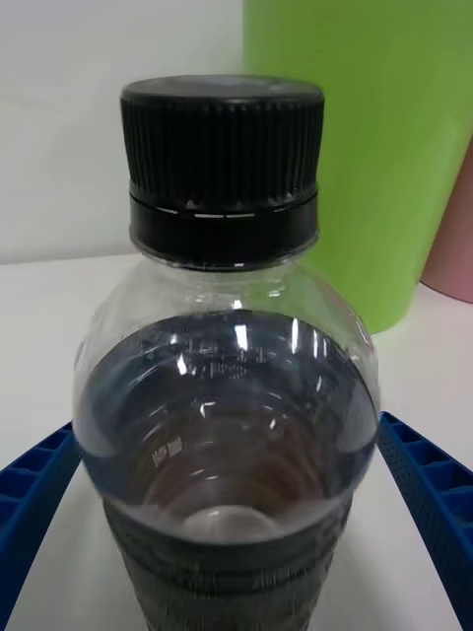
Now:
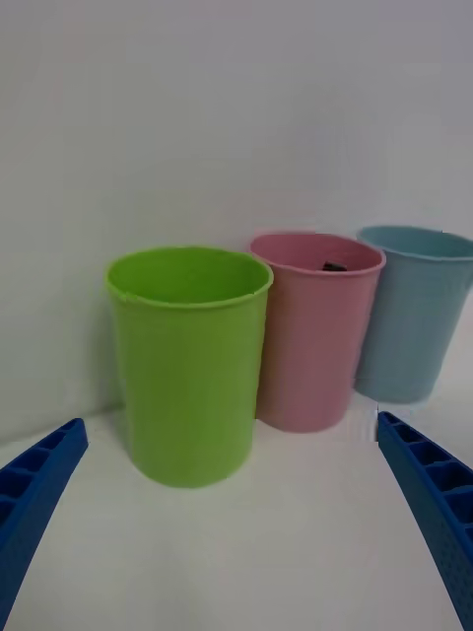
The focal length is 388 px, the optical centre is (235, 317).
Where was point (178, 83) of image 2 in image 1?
out of view
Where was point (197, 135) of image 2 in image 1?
out of view
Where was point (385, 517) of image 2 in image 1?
out of view
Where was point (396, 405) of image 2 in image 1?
out of view
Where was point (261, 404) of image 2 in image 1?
[433, 257]
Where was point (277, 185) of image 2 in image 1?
out of view
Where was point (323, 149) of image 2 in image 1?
out of view
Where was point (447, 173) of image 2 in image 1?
out of view
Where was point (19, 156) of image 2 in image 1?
out of view
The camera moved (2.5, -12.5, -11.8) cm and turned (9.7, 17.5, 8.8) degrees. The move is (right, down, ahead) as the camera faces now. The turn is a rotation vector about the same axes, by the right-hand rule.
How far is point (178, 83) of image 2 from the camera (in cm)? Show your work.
Same point in image 1: out of view, so can't triangulate
Estimated depth ≈ 40.0 cm
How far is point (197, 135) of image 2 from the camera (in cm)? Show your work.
Same point in image 1: out of view, so can't triangulate
Estimated depth ≈ 43.2 cm
